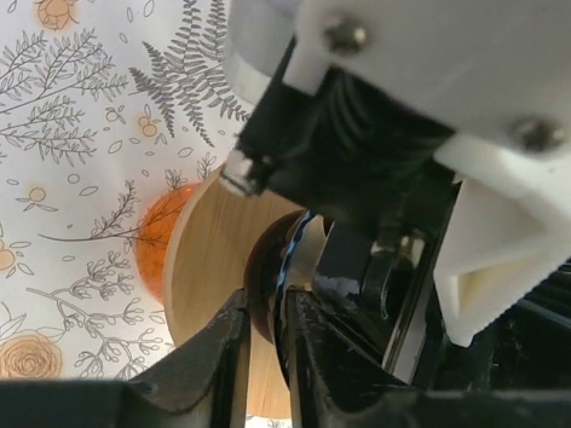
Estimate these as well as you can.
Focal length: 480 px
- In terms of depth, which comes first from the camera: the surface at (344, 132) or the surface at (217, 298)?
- the surface at (344, 132)
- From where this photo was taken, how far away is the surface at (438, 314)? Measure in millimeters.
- 88 mm
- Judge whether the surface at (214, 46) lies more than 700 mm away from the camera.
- no
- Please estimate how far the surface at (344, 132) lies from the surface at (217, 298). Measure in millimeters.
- 138 mm
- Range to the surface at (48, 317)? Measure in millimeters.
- 279 mm
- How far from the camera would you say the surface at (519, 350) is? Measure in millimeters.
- 99 mm
